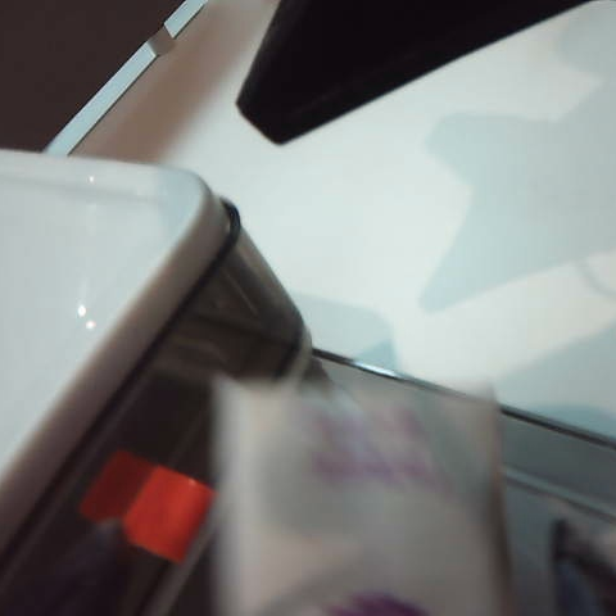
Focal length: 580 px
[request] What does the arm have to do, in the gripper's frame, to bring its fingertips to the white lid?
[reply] left: 5.9 centimetres, then up: 2.7 centimetres, then forward: 5.8 centimetres
